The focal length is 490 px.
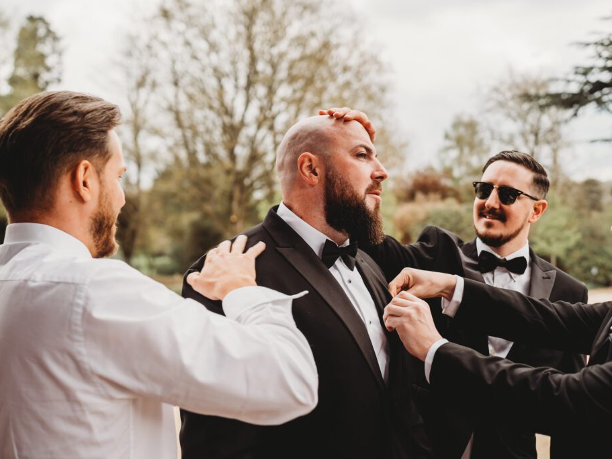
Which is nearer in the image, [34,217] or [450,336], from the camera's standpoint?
[34,217]

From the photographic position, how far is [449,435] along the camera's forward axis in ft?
9.35

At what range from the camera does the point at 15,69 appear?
2190 cm

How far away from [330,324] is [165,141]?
1633 centimetres

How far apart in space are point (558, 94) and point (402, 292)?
33.7 ft

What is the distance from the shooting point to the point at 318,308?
210 cm

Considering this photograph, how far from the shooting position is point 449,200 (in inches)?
943

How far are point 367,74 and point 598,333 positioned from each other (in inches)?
619

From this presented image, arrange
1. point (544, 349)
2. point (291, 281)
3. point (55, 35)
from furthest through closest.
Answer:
point (55, 35), point (544, 349), point (291, 281)

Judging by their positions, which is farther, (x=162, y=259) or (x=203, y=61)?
(x=162, y=259)

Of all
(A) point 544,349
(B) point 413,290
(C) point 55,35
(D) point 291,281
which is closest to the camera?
(D) point 291,281

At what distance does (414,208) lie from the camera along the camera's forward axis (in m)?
21.5

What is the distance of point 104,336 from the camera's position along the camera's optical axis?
135cm

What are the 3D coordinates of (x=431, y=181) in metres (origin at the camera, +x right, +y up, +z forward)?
(8.20, 3.11, 31.85)

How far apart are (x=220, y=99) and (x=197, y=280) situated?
15.0 meters

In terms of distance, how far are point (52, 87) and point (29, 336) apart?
90.9 feet

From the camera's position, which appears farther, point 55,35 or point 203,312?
point 55,35

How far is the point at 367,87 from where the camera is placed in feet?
55.2

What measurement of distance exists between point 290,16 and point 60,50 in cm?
1625

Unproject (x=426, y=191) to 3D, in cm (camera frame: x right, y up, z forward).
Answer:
(786, 249, 3173)

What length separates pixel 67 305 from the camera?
1339 millimetres

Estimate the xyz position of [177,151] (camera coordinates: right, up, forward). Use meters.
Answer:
(-4.54, 2.76, 17.46)

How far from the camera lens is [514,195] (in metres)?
3.45
